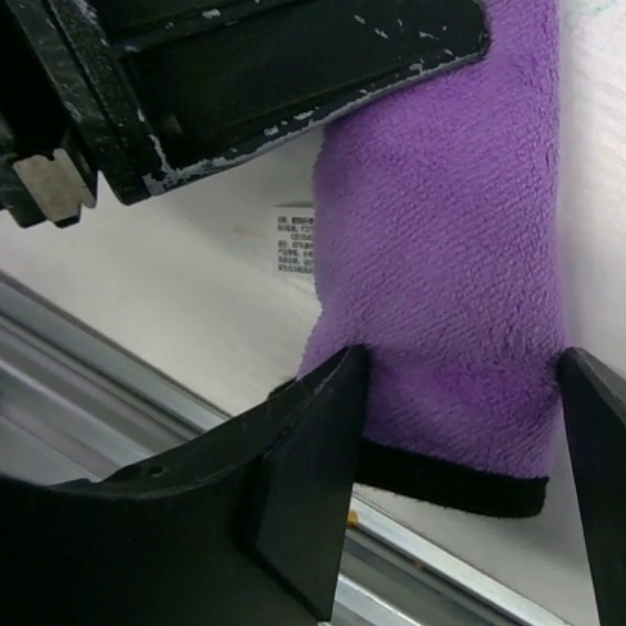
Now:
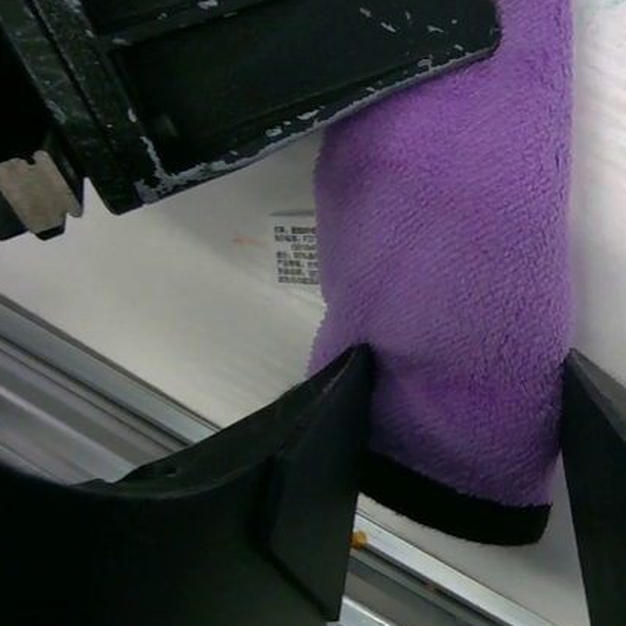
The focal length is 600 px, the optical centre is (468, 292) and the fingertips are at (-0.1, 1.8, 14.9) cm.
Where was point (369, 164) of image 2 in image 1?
[370, 158]
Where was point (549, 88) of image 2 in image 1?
[538, 92]
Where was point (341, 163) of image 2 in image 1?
[341, 157]
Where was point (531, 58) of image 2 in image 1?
[520, 63]
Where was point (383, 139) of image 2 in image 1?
[382, 134]
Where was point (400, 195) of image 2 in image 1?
[400, 188]
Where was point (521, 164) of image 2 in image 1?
[516, 163]
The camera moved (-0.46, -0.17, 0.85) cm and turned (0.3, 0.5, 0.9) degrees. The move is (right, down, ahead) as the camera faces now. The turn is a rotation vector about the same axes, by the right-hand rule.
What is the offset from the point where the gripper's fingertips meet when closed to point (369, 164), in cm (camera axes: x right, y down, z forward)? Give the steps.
Match in image 1: (370, 158)
Lens distortion: small
Corrected for the turn = (370, 158) rotated by (-0.3, -0.5, -0.9) degrees = (363, 163)
Disparity in x = 363 - 369 = -6 px, too small to triangulate
Estimated depth: about 13.2 cm
Right of the camera = (x - centre x) * depth / focal length = (369 - 468) * 13.2 / 600 = -2.2 cm
Down from the camera = (y - centre y) * depth / focal length = (164 - 292) * 13.2 / 600 = -2.8 cm
From the fingertips = (right, down, depth) - fingertips = (-2.2, -2.8, 13.2) - (-0.1, 1.8, 14.9) = (-2.1, -4.6, -1.7) cm
If I closed now, would that point be between the fingertips? no
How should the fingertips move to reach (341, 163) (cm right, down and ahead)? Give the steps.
Match in image 1: (341, 157)
Lens distortion: small
Corrected for the turn = (341, 157) rotated by (-0.3, -0.5, -0.9) degrees = (334, 162)
Disparity in x = 334 - 341 = -7 px, too small to triangulate
Estimated depth: about 13.5 cm
Right of the camera = (x - centre x) * depth / focal length = (341 - 468) * 13.5 / 600 = -2.9 cm
Down from the camera = (y - centre y) * depth / focal length = (163 - 292) * 13.5 / 600 = -2.9 cm
From the fingertips = (right, down, depth) - fingertips = (-2.9, -2.9, 13.5) - (-0.1, 1.8, 14.9) = (-2.8, -4.7, -1.4) cm
If I closed now, would that point be between the fingertips? no
